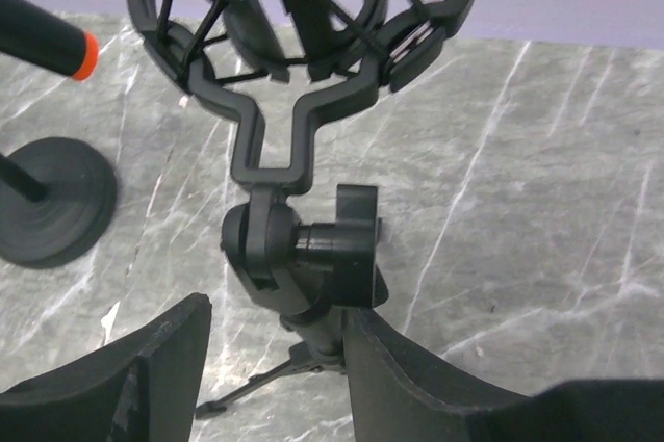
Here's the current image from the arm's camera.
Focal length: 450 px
Query: In the direction the fingers point, how far is the orange end cap seen at 90,61 ahead of the jaws? Tell me briefly.
Result: 19.6 cm more.
Query: Side offset from my fingertips to the orange-capped microphone seen at 7,25? Tell me briefly.
Result: Around 14.9 cm left.
Query: What distance is the tripod seen at 341,286 from the robot's fingertips? Tell me briefly.
Result: My estimate: 2.9 cm.
Query: Quick one: lateral offset from the jaws to the orange end cap seen at 90,61? Tell me briefly.
Result: Around 12.4 cm left.
Query: What's the range from the camera to the orange-capped microphone seen at 7,25? Tell me briefly.
Result: About 24.4 cm.
